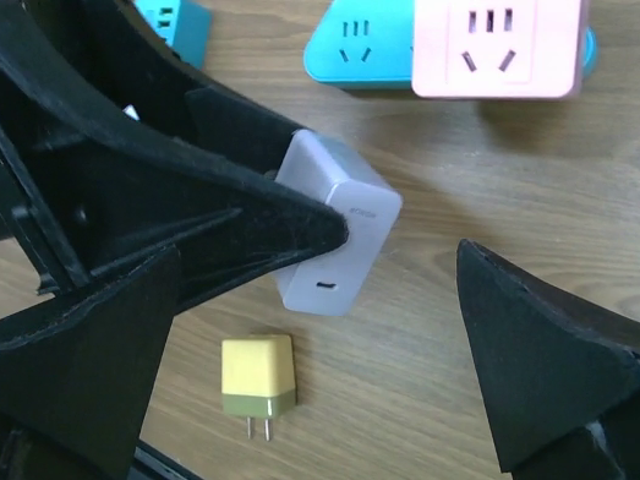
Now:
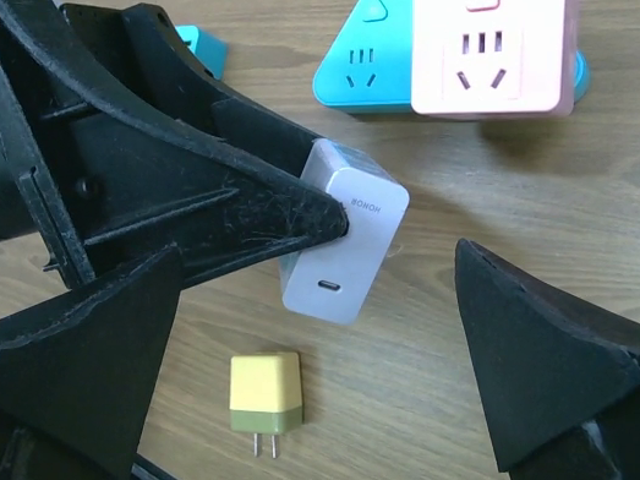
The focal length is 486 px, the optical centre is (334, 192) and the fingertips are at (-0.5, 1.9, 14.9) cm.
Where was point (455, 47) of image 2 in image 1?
[461, 24]
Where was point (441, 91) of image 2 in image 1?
[444, 73]
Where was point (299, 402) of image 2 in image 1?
[292, 385]
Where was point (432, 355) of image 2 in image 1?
[428, 340]
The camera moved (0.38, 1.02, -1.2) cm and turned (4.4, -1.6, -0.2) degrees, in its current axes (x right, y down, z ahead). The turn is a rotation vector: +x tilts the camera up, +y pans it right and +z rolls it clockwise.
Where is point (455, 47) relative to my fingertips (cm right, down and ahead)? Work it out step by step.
Match in image 1: (461, 24)
Lens distortion: small
Corrected for the turn = (461, 24) rotated by (-4.4, 1.6, 0.2) degrees = (473, 64)
Shift in x = 473 - 455 = 18 px
Pixels from centre = 473 - 334 = 139 px
Depth = (focal length * move right - pixels from centre * move ahead) / shift = (486 * 0.38 - 139 * (-1.2)) / 18 = (184.68 - (-166.8)) / 18 = 351.48 / 18 = 19.5 cm
Right of the camera = (x - centre x) * depth / focal length = (455 - 334) * 19.5 / 486 = 4.9 cm
Down from the camera = (y - centre y) * depth / focal length = (47 - 192) * 19.5 / 486 = -5.8 cm
From the fingertips = (right, down, depth) - fingertips = (4.9, -5.8, 19.5) - (-0.5, 1.9, 14.9) = (5.4, -7.7, 4.6) cm
Would closing now pinch that exact spot? no
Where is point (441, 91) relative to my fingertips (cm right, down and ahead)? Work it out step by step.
Match in image 1: (444, 73)
Lens distortion: small
Corrected for the turn = (444, 73) rotated by (-4.4, 1.6, 0.2) degrees = (457, 112)
Shift in y = 112 - 91 = 21 px
Pixels from centre = 112 - 192 = -80 px
Depth = (focal length * move down - pixels from centre * move ahead) / shift = (486 * 1.02 - (-80) * (-1.2)) / 21 = (495.72 - 96) / 21 = 399.72 / 21 = 19.0 cm
Right of the camera = (x - centre x) * depth / focal length = (441 - 334) * 19.0 / 486 = 4.2 cm
Down from the camera = (y - centre y) * depth / focal length = (91 - 192) * 19.0 / 486 = -3.9 cm
From the fingertips = (right, down, depth) - fingertips = (4.2, -3.9, 19.0) - (-0.5, 1.9, 14.9) = (4.7, -5.8, 4.1) cm
Would closing now pinch that exact spot? no
